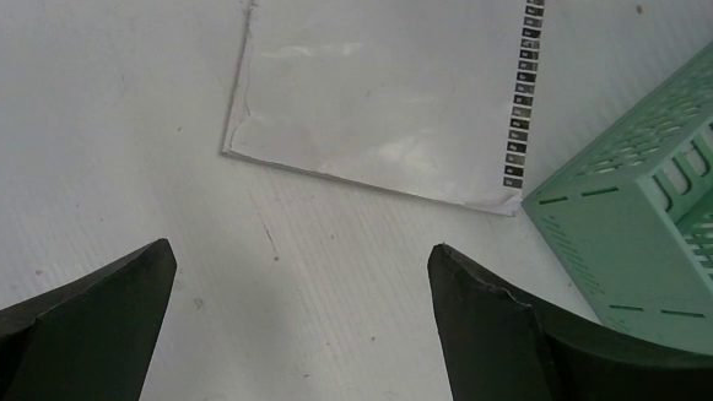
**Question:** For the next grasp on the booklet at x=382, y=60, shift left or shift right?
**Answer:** right

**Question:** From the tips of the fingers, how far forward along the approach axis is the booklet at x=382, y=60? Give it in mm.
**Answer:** 171

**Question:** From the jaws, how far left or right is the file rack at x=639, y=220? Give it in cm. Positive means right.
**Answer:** 16.6

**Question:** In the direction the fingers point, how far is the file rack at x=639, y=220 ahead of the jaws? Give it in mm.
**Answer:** 64

